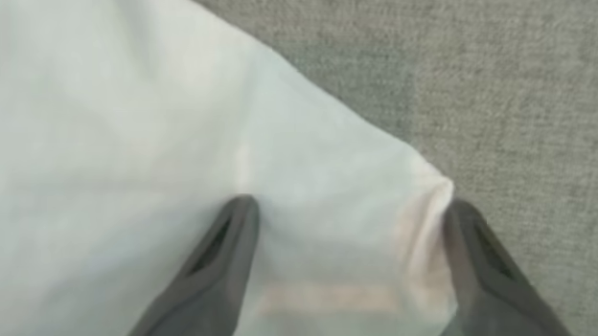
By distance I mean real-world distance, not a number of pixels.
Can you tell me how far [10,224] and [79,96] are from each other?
0.030 metres

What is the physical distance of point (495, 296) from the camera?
3.06 inches

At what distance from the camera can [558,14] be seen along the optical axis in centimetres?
9.4

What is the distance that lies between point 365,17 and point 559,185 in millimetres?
55

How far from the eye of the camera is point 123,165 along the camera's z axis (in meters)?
0.100

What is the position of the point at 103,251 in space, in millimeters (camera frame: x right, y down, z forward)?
(-41, 17, 100)

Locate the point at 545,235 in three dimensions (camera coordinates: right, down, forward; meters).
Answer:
(0.054, 0.015, 0.099)

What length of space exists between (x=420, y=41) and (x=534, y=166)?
3.6 cm

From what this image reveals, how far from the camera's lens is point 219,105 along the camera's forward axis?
0.333ft

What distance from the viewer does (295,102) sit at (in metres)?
0.100

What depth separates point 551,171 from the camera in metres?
0.098

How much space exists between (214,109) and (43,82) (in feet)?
0.112

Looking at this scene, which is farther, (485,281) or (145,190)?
(145,190)

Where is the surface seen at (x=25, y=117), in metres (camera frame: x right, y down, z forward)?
(-0.055, -0.010, 0.097)

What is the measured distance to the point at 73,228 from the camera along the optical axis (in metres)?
0.100

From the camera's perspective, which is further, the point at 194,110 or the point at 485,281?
the point at 194,110

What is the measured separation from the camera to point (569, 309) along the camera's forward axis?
0.329 ft

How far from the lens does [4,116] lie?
0.097 metres

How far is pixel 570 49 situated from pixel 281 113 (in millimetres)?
62

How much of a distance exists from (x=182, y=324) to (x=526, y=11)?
90mm
